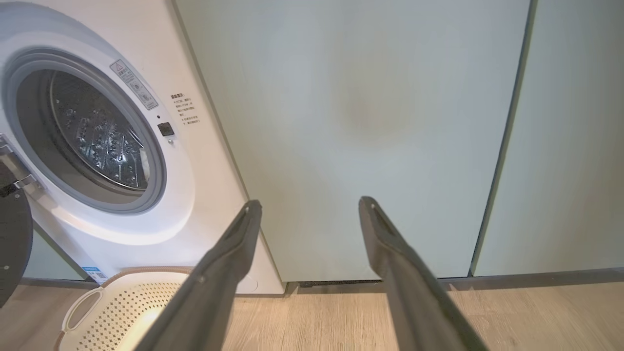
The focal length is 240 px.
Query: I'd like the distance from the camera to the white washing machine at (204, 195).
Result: approximately 433 mm
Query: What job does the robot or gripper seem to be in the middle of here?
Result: It seems to be doing laundry, perhaps loading or unloading the machine.
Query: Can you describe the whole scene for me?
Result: A white front-loading machine stands on the left with its round door open, and a cream basket with small holes sits on the wood-look floor in front of it. Smooth pale green panels fill the rest of the background. Two dark gripper fingers reach in from the bottom of the view.
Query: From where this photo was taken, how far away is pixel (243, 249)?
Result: approximately 82 mm
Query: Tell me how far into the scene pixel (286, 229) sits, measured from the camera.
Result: approximately 460 mm
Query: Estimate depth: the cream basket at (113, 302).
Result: approximately 573 mm
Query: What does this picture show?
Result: It shows a gripper's view of an open white washing machine and a cream basket beside pale green panels on a wood-look floor.
